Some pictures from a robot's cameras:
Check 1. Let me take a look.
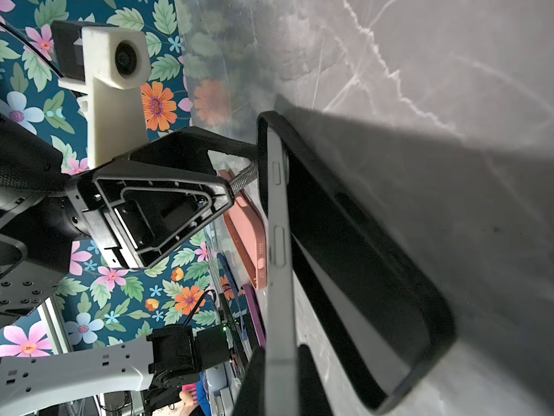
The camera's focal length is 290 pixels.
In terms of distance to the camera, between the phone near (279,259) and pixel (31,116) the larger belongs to pixel (31,116).
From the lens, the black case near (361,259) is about 11.6 centimeters away.
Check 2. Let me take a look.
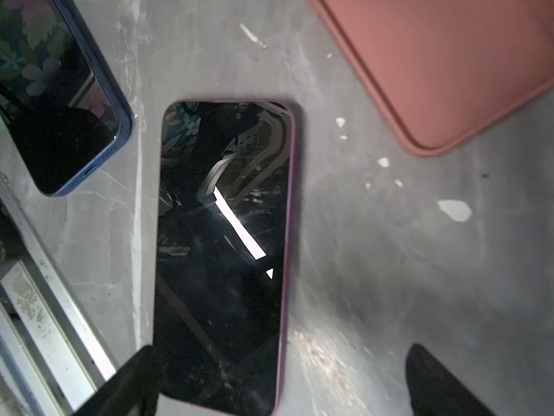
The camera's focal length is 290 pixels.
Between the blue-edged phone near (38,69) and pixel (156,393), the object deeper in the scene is the blue-edged phone near (38,69).
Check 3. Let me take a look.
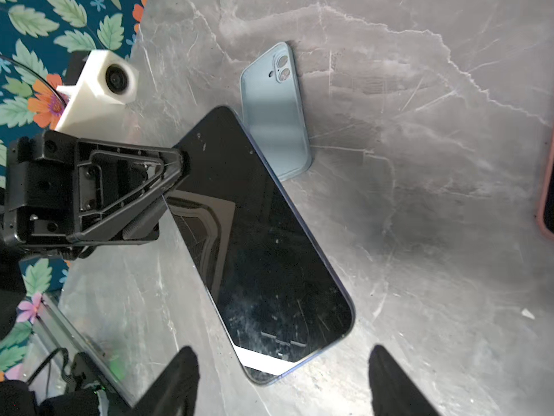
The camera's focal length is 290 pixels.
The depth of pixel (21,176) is 17.4 centimeters.
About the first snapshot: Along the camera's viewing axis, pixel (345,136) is 12.2 centimeters out.
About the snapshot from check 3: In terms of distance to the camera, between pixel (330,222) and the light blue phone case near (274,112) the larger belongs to the light blue phone case near (274,112).
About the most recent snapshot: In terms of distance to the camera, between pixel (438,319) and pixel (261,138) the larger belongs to pixel (261,138).
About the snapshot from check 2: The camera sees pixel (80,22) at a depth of 16.9 centimeters.
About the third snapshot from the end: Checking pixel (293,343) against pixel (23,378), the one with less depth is pixel (293,343).
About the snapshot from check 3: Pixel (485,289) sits 18.7 centimeters from the camera.
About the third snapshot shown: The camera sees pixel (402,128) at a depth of 23.5 centimeters.
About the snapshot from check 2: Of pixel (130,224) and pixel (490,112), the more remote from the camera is pixel (130,224).
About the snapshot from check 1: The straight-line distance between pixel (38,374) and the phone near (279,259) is 48.1 centimeters.
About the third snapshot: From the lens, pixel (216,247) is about 17.4 centimeters away.
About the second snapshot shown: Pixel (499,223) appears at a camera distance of 12.3 centimeters.
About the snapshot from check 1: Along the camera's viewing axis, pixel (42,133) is 61.8 centimeters out.
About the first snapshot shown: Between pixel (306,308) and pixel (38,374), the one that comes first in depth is pixel (306,308).
